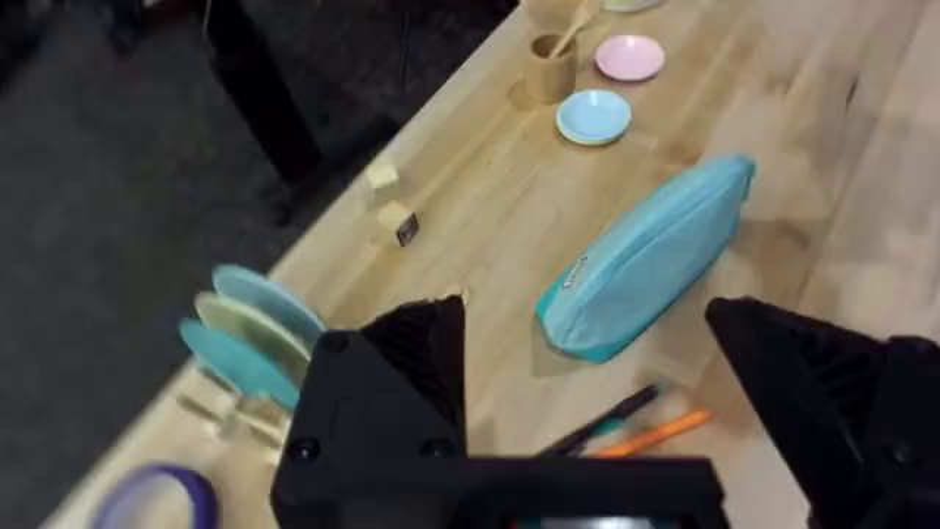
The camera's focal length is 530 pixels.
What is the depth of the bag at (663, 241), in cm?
43.9
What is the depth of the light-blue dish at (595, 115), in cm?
57.2
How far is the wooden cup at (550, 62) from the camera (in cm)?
57.7
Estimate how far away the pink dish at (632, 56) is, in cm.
61.4
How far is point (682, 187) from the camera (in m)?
0.438
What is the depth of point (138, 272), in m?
1.705
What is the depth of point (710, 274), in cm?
48.9
